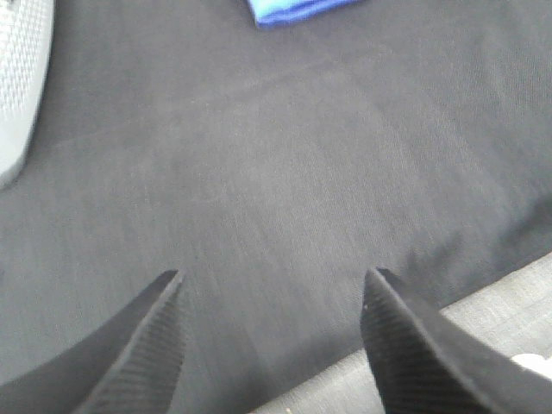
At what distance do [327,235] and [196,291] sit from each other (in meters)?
0.123

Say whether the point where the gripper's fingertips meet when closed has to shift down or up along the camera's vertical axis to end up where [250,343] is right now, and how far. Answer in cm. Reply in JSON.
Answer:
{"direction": "down", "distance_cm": 8.9}

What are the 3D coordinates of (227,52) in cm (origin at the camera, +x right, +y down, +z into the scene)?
(-5.4, -15.6, 49.0)

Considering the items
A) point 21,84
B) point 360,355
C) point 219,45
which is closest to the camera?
point 360,355

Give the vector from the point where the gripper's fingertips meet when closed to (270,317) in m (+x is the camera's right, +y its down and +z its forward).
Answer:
(-0.003, 0.072, 0.220)

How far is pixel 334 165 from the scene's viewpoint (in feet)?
1.384

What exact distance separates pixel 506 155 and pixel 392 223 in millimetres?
150

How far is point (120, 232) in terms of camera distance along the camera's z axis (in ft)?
1.222

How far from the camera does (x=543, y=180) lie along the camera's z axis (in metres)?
0.420

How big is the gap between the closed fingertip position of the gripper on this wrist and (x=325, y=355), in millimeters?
232

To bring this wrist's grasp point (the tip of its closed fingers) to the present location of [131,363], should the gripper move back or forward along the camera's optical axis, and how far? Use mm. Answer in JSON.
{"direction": "back", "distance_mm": 44}

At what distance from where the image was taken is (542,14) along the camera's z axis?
54.3 cm

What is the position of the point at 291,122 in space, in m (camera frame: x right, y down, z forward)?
(0.017, -0.068, 0.445)

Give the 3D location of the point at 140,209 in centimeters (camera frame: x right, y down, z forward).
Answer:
(-12.1, 1.9, 38.5)

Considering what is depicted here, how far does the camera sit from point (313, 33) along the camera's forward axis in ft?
1.684

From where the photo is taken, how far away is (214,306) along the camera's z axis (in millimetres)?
344

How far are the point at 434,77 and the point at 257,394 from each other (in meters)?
0.379

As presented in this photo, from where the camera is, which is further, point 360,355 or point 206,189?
point 206,189

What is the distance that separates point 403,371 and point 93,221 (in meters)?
0.341

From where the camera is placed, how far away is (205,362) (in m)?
0.322

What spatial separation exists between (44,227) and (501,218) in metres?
0.410

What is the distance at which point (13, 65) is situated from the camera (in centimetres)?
38.2

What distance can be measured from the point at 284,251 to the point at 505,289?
0.616 feet

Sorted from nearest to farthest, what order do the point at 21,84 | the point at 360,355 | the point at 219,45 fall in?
the point at 360,355
the point at 21,84
the point at 219,45

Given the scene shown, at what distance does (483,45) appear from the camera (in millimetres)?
514

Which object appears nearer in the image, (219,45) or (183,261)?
(183,261)

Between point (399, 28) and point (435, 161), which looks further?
point (399, 28)
